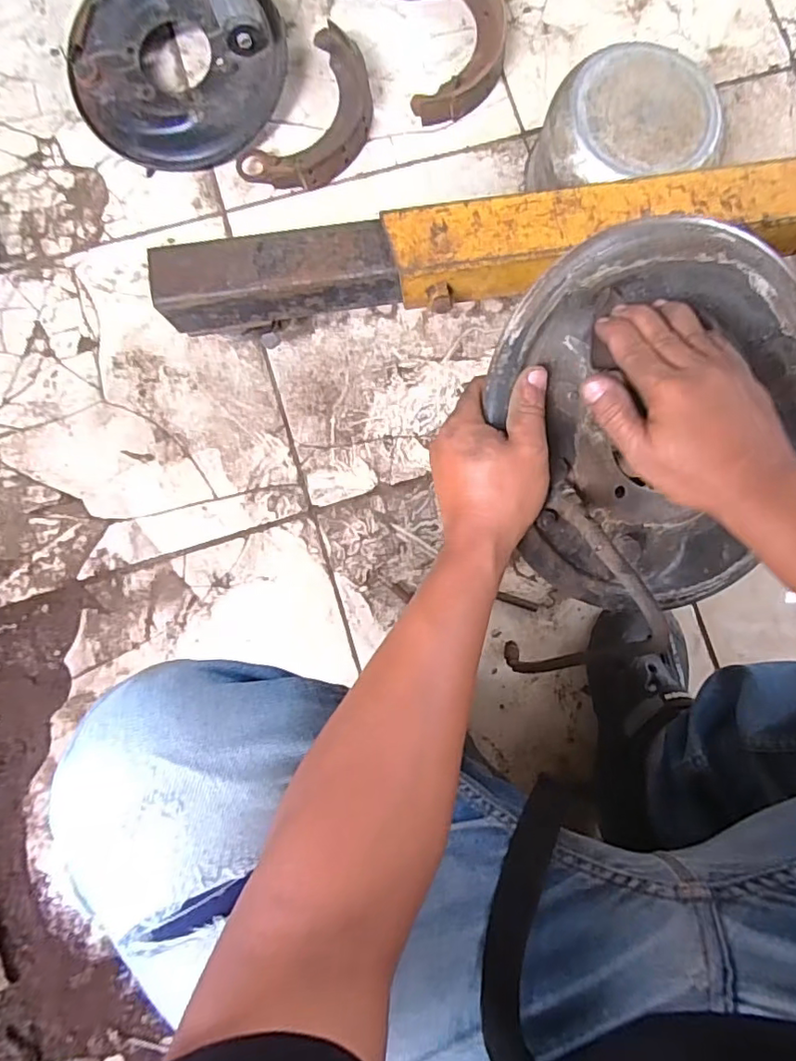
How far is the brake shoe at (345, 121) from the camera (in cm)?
73.1
